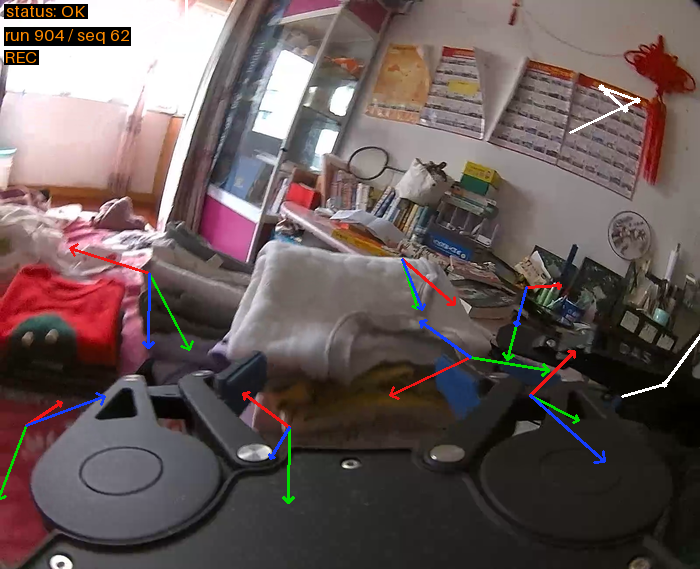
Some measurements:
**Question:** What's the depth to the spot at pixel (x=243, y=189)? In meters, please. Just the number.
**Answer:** 1.85

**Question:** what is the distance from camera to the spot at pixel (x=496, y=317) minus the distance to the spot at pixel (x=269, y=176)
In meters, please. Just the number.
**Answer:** -0.94

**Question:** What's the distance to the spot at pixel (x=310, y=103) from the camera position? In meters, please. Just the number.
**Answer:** 1.48

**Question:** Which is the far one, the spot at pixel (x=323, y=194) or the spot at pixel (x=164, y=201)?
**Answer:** spot at pixel (x=164, y=201)

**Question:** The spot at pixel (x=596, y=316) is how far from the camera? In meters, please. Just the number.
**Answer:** 0.93

